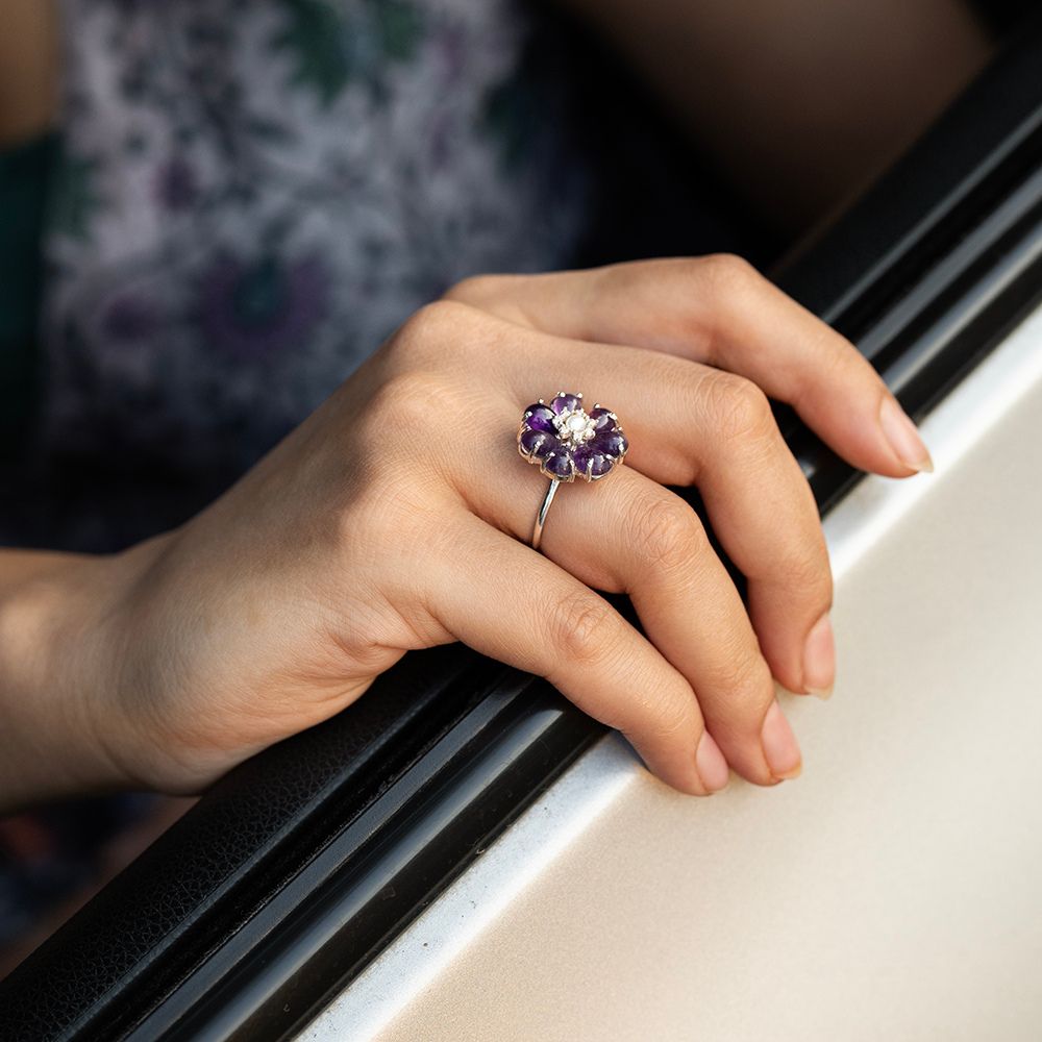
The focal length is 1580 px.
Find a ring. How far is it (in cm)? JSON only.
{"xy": [570, 445], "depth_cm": 25.4}
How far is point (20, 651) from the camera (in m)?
0.315
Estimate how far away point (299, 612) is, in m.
0.267
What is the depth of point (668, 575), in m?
0.253
